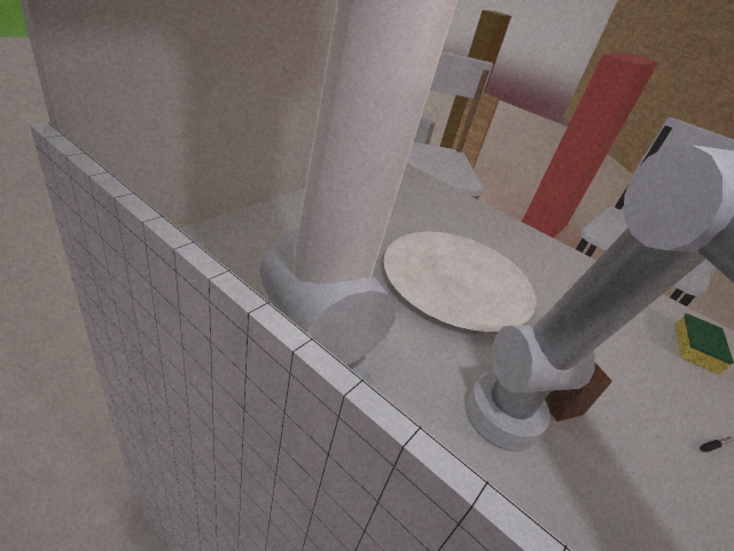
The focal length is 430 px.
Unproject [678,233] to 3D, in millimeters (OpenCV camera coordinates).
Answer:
(202, -27, 281)

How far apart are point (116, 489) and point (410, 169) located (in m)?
1.054

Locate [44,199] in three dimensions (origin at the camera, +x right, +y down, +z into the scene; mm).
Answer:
(-1401, -331, 1877)

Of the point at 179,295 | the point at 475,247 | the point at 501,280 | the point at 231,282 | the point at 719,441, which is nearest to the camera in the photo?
the point at 231,282

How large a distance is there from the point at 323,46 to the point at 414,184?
37.3 centimetres

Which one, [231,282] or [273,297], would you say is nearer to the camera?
[231,282]

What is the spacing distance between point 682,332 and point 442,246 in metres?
0.419

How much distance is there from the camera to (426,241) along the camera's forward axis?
78.7 cm

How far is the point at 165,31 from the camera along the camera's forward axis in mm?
524

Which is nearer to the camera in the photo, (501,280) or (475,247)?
(501,280)

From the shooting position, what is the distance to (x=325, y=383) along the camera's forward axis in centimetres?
29.4

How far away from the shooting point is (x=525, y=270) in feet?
2.630

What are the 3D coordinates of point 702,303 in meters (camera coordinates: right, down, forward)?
(1.785, 0.149, 2.301)

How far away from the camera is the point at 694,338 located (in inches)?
26.91

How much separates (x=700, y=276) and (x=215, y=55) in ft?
5.570

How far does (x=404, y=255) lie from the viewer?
740 millimetres

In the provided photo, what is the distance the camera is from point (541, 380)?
1.394ft

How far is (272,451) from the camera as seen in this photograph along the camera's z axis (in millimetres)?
395

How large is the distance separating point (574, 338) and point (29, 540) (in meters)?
1.184

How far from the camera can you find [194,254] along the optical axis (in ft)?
1.204

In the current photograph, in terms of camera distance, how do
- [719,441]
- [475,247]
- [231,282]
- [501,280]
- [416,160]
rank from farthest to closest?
[416,160]
[475,247]
[501,280]
[719,441]
[231,282]

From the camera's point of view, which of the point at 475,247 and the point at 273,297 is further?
the point at 475,247

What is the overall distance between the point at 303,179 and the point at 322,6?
301 mm
